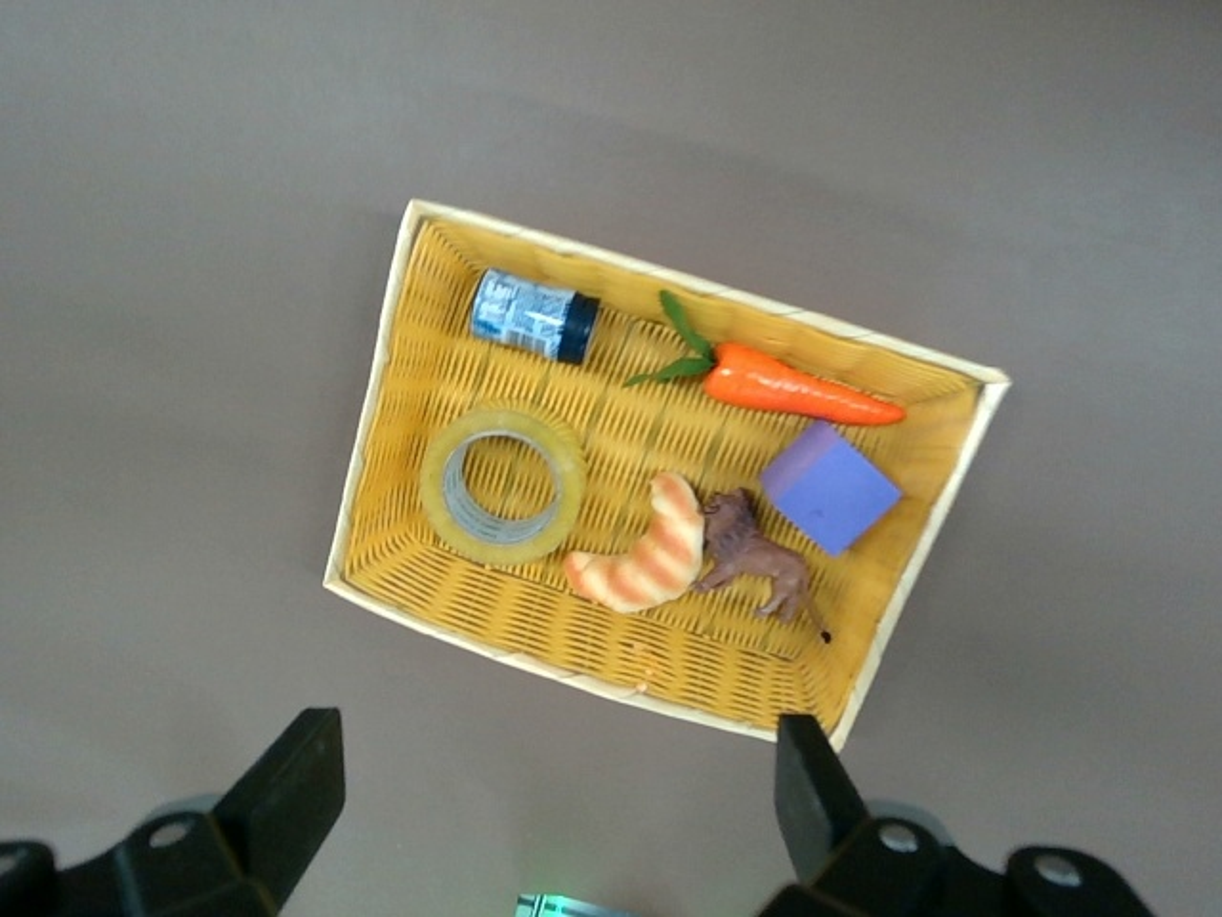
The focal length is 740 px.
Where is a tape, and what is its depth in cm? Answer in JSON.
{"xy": [489, 539], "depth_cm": 51.8}
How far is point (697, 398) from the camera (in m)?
0.53
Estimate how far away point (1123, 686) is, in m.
0.57
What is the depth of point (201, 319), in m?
0.55
